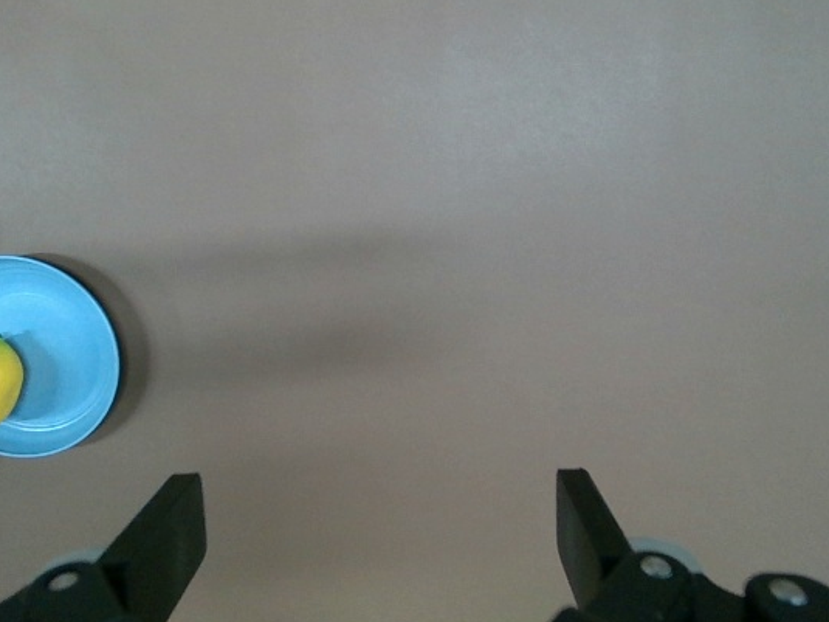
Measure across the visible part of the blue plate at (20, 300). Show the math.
Actual span ~ 19.3 cm
Opposite edges: (20, 258), (20, 456)
Span in the image = 456 - 258 = 198 px
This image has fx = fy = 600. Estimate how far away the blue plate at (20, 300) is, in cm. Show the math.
Depth = focal length * actual span / span in the image = 600 * 19.3 / 198 = 58.5 cm
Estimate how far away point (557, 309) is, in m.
0.559
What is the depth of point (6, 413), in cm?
54.8
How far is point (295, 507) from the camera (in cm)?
59.1
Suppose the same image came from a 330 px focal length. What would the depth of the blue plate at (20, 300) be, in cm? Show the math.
Depth = focal length * actual span / span in the image = 330 * 19.3 / 198 = 32.2 cm
